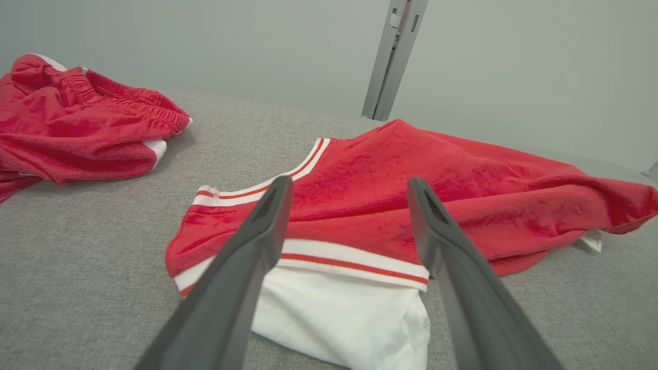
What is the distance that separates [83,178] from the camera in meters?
0.22

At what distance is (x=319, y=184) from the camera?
0.21 m

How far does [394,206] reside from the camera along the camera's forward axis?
7.99 inches

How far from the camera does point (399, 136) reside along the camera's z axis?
8.77 inches

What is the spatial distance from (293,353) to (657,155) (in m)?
1.33

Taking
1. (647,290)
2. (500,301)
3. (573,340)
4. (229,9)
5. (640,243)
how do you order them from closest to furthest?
(500,301) < (573,340) < (647,290) < (640,243) < (229,9)

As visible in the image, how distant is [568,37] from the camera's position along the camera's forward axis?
0.63m

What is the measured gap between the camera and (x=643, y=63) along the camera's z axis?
662 mm

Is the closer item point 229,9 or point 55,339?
point 55,339

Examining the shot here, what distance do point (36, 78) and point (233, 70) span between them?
0.45 m

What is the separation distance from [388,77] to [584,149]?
2.246 feet

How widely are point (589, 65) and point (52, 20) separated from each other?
50.57 inches

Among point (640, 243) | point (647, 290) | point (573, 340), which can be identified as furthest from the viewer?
point (640, 243)

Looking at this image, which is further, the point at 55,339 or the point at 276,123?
the point at 276,123

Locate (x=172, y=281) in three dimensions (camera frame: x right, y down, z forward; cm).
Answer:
(-9.6, 5.9, 18.2)

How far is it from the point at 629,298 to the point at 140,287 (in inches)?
15.19

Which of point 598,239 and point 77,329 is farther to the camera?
point 598,239

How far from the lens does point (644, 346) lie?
201 mm

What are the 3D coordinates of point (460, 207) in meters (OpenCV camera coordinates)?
(0.096, 0.016, 0.202)

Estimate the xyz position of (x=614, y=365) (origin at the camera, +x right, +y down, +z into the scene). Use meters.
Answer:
(0.202, 0.129, 0.187)

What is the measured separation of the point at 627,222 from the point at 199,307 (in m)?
0.36

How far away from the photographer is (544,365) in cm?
5.0

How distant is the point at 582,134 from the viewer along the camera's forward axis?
31.30 inches
